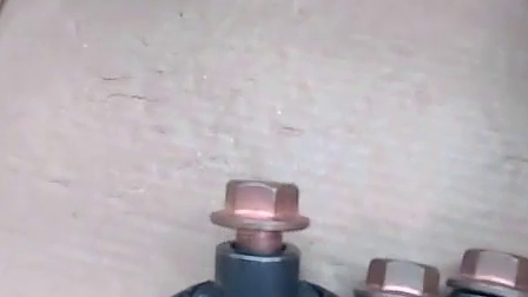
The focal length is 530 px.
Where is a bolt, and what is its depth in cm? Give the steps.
Position in the image: (400, 283)
Edge pixels: (366, 276), (438, 290)
Apparent size = √((438 − 366)² + (290 − 276)²) = 73 px
Real size ≈ 1.7 cm
Distance = focal length × real size ÷ apparent size = 530 × 1.7 ÷ 73 = 12.3 cm
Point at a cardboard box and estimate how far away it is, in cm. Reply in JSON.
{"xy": [455, 79], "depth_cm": 15.3}
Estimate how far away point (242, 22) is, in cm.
16.4
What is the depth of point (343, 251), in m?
0.146
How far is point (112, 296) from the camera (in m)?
0.152
